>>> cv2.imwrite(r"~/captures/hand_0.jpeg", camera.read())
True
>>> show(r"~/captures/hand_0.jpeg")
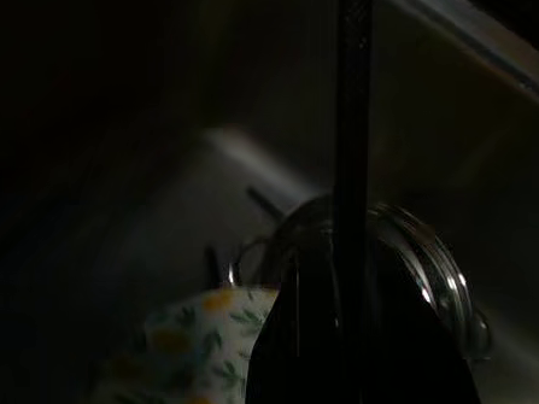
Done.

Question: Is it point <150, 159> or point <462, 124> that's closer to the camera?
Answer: Point <462, 124>.

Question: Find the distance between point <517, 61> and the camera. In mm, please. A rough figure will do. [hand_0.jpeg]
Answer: 306 millimeters.

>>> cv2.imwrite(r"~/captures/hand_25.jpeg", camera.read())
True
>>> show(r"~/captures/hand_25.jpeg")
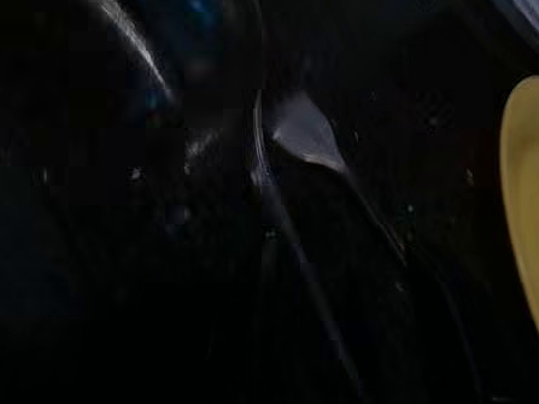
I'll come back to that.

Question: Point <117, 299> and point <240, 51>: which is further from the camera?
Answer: Point <240, 51>.

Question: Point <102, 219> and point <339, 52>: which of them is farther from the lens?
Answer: Point <339, 52>.

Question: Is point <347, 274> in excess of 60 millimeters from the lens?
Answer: Yes.

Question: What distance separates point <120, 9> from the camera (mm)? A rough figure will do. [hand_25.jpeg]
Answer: 106 millimeters.

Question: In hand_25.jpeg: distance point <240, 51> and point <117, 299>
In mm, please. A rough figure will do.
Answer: 68 millimeters.

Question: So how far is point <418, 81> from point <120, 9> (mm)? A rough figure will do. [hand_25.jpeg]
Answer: 150 millimeters.

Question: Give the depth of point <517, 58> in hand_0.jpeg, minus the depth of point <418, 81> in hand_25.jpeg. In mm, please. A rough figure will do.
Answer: 90 millimeters.

